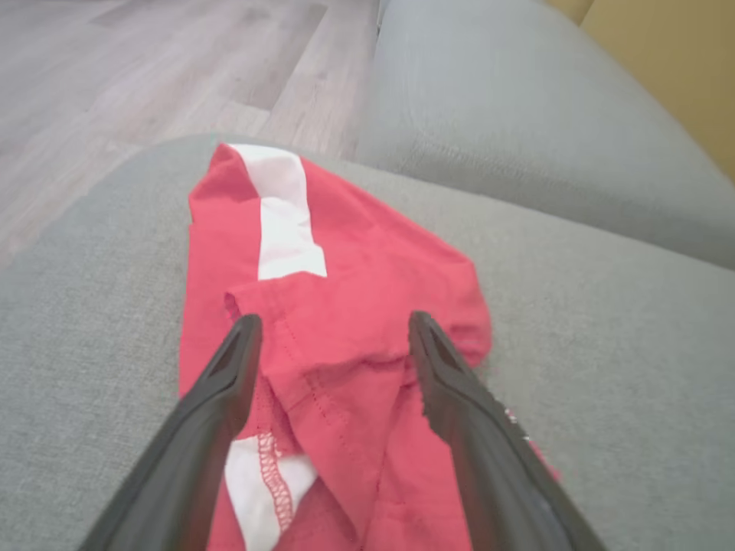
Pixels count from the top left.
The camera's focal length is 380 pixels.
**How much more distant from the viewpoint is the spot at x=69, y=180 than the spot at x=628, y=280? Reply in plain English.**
Around 43.4 centimeters deeper.

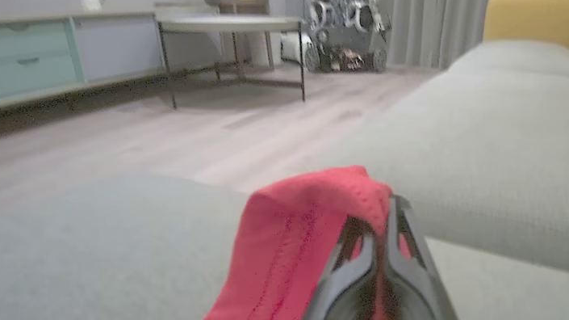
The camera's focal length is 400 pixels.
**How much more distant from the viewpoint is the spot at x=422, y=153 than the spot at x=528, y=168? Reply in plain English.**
Around 8.4 centimeters deeper.

